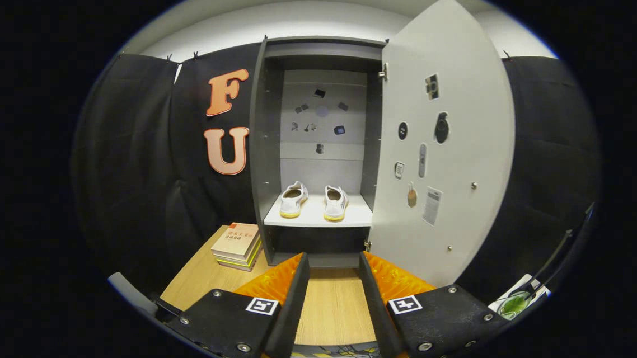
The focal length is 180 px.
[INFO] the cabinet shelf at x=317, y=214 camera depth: 54 cm
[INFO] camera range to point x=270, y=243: 55 cm
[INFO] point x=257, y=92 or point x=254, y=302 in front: point x=254, y=302
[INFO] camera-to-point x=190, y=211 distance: 86 cm
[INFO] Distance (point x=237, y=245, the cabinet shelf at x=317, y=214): 37 cm
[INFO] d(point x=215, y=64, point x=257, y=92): 77 cm
